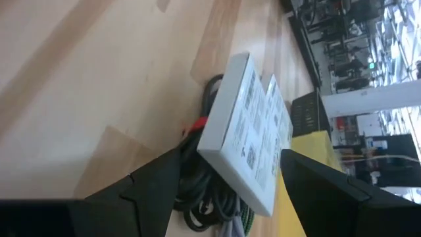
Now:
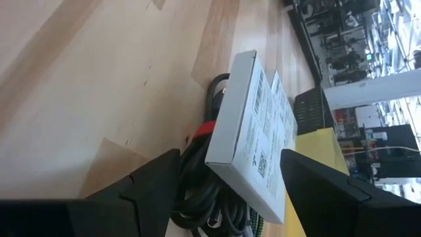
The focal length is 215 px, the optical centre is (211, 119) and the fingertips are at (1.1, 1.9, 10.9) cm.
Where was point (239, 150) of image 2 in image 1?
[228, 140]
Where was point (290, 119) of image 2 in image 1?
[285, 121]
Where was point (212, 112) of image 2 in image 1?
[207, 109]
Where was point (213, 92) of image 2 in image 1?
[210, 90]
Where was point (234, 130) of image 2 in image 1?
[224, 122]
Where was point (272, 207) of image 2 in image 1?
[260, 199]
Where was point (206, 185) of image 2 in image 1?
[198, 172]
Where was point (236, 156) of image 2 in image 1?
[225, 145]
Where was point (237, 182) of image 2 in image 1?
[226, 171]
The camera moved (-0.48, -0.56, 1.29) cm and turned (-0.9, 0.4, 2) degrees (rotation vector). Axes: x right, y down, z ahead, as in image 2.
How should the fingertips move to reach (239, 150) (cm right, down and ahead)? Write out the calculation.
Match in image 1: (228, 140)
Lens distortion: small
Without the rotation = (228, 140) rotated by (0.9, -0.4, -2) degrees = (227, 136)
Shift in y = 136 - 150 = -14 px
Pixels from centre = 136 - 119 = 17 px
Depth = (focal length × move down - pixels from centre × move ahead) / shift = (215 × (-0.56) - 17 × 1.29) / (-14) = (-120.4 - 21.93) / (-14) = -142.33 / (-14) = 10.2 cm
Right of the camera = (x - centre x) × depth / focal length = (239 - 211) × 10.2 / 215 = 1.3 cm
Down from the camera = (y - centre y) × depth / focal length = (150 - 119) × 10.2 / 215 = 1.5 cm
Offset = (right, down, depth) - fingertips = (1.3, 1.5, 10.2) - (1.1, 1.9, 10.9) = (0.2, -0.4, -0.7) cm
Would the fingertips close on that exact spot? yes
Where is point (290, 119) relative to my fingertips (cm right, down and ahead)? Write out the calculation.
Match in image 1: (285, 121)
Lens distortion: small
Without the rotation = (285, 121) rotated by (0.9, -0.4, -2) degrees = (283, 115)
Shift in x = 283 - 290 = -7 px, too small to triangulate
Depth by eye ≈ 31.1 cm
Right of the camera = (x - centre x) × depth / focal length = (290 - 211) × 31.1 / 215 = 11.4 cm
Down from the camera = (y - centre y) × depth / focal length = (119 - 119) × 31.1 / 215 = 0.0 cm
Offset = (right, down, depth) - fingertips = (11.4, 0.0, 31.1) - (1.1, 1.9, 10.9) = (10.3, -1.9, 20.2) cm
Would the fingertips close on that exact spot? no
